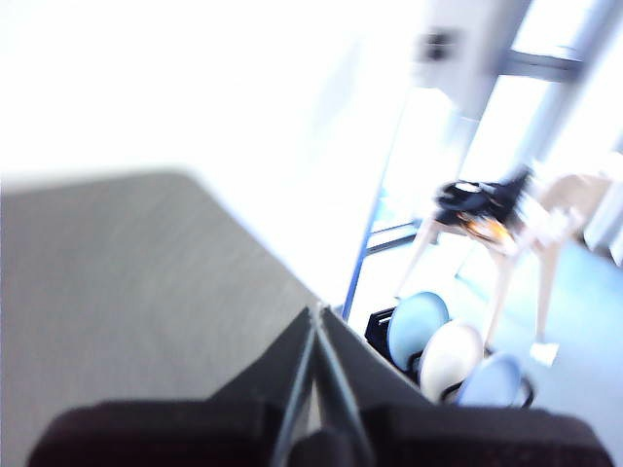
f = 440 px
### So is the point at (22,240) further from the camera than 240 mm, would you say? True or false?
True.

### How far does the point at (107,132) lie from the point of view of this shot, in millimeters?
About 707 mm.

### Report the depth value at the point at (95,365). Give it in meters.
About 0.401 m.

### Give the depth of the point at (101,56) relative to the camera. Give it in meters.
About 0.648 m.

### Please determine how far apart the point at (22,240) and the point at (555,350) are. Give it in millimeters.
About 2461 mm.

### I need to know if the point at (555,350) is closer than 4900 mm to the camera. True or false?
True.

